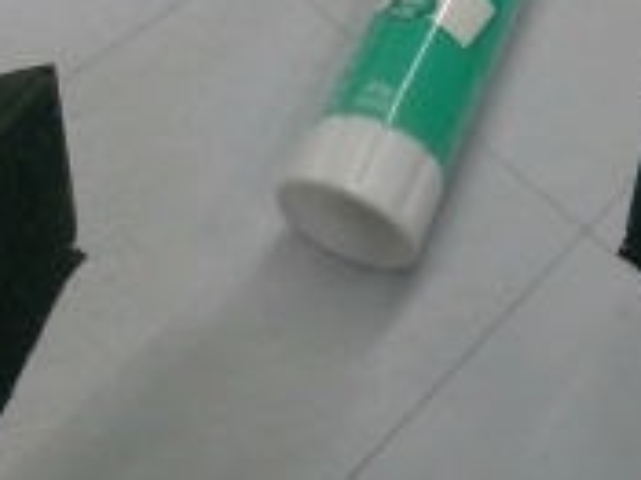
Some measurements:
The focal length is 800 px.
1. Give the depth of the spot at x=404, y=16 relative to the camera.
Maybe 14 cm.
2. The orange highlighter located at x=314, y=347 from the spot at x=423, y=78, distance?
I don't see an orange highlighter.
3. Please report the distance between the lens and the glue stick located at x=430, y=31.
Roughly 13 cm.
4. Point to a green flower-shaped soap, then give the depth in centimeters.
I can't see the green flower-shaped soap here.
